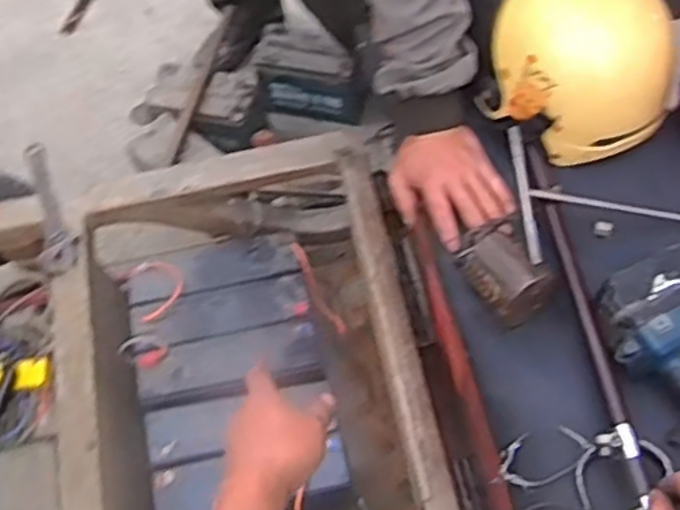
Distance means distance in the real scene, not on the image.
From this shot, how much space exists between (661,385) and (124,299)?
2.420 ft

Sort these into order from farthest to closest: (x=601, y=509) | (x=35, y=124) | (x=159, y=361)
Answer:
(x=35, y=124) > (x=159, y=361) > (x=601, y=509)

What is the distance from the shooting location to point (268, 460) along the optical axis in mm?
548

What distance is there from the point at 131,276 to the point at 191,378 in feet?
0.634

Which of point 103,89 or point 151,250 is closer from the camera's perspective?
point 151,250

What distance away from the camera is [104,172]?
5.176ft

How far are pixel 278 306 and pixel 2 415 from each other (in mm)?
382

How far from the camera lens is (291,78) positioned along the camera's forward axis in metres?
1.624

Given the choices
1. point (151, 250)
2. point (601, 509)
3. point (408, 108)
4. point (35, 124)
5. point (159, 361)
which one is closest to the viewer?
point (601, 509)

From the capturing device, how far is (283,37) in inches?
62.02

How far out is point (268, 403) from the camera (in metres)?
0.609

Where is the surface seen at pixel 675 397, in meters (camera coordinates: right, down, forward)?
(0.319, 0.135, 0.738)

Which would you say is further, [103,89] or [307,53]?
[103,89]

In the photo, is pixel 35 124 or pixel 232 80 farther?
pixel 35 124

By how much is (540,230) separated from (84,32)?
1.376 metres

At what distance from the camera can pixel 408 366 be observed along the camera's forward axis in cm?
98.7

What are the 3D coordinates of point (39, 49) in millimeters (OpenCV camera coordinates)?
(-661, -453, 1821)

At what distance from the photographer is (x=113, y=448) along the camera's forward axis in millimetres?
1042

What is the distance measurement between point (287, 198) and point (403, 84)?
481 millimetres

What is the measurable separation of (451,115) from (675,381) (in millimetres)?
392

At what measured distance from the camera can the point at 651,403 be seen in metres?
0.747

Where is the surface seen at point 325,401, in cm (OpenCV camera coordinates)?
(-1.2, 12.0, 64.6)

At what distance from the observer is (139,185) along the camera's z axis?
115.8 cm
